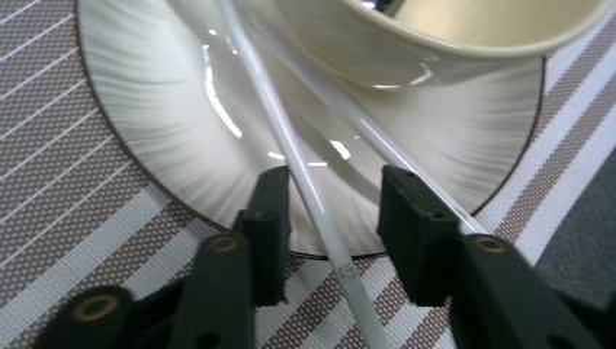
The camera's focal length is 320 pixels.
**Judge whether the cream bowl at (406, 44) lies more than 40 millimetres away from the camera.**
yep

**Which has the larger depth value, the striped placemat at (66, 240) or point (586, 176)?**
point (586, 176)

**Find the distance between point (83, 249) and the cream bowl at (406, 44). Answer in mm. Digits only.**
133

